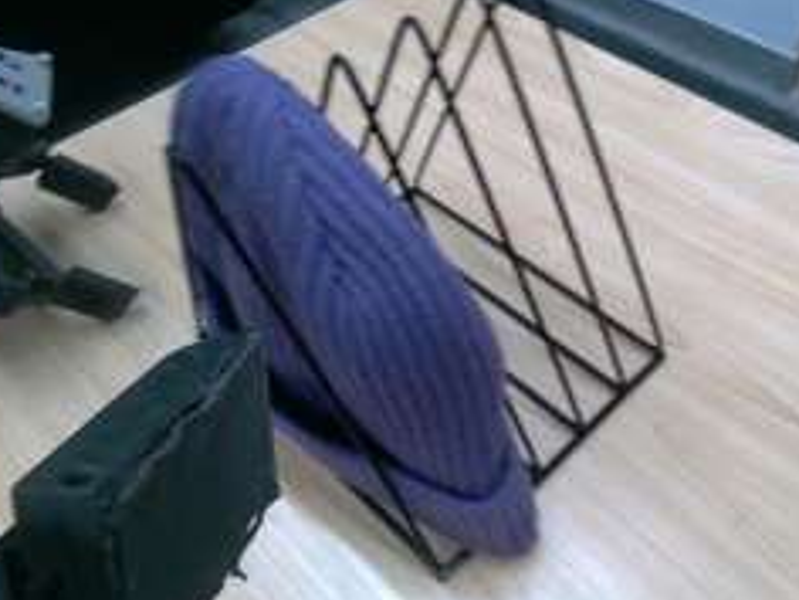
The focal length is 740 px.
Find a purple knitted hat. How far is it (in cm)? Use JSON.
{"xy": [377, 303], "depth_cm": 22.7}
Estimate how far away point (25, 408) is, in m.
0.370
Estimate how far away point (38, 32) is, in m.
1.364
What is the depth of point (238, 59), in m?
0.231
